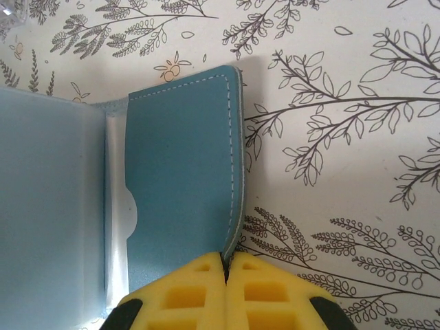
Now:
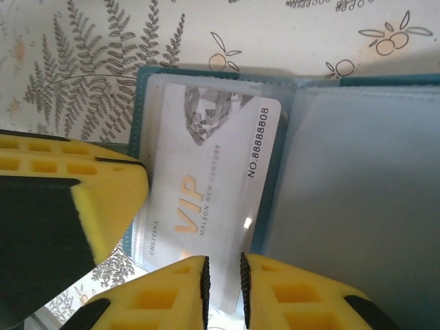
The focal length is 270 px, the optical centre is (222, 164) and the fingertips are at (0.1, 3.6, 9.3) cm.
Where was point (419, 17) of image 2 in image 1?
[183, 54]
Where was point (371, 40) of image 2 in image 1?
[161, 72]
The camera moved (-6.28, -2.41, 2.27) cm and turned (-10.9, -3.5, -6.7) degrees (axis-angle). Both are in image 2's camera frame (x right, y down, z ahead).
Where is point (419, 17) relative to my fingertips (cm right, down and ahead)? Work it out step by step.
In image 1: (183, 54)
Lens distortion: small
Without the rotation = (183, 54) rotated by (10.9, 3.5, 6.7) degrees = (214, -14)
Parallax in x = 214 - 419 = -205 px
Pixels from centre = 214 - 222 = -8 px
Depth = (focal length · move right - pixels from centre · move ahead) / parallax = (270 · (-6.28) - (-8) · 2.27) / (-205) = (-1695.6 - (-18.16)) / (-205) = -1677.44 / (-205) = 8.2 cm
Right of the camera = (x - centre x) · depth / focal length = (419 - 222) · 8.2 / 270 = 6.0 cm
Down from the camera = (y - centre y) · depth / focal length = (17 - 164) · 8.2 / 270 = -4.5 cm
From the fingertips = (right, down, depth) - fingertips = (6.0, -4.5, 8.2) - (0.1, 3.6, 9.3) = (5.9, -8.1, -1.1) cm
If I closed now, would that point be between the fingertips? no
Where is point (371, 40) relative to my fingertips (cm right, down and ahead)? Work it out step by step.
In image 1: (161, 72)
Lens distortion: small
Without the rotation = (161, 72) rotated by (10.9, 3.5, 6.7) degrees = (189, 5)
Parallax in x = 189 - 371 = -182 px
Pixels from centre = 189 - 222 = -33 px
Depth = (focal length · move right - pixels from centre · move ahead) / parallax = (270 · (-6.28) - (-33) · 2.27) / (-182) = (-1695.6 - (-74.91)) / (-182) = -1620.69 / (-182) = 8.9 cm
Right of the camera = (x - centre x) · depth / focal length = (371 - 222) · 8.9 / 270 = 4.9 cm
Down from the camera = (y - centre y) · depth / focal length = (40 - 164) · 8.9 / 270 = -4.1 cm
From the fingertips = (right, down, depth) - fingertips = (4.9, -4.1, 8.9) - (0.1, 3.6, 9.3) = (4.8, -7.7, -0.4) cm
If I closed now, would that point be between the fingertips? no
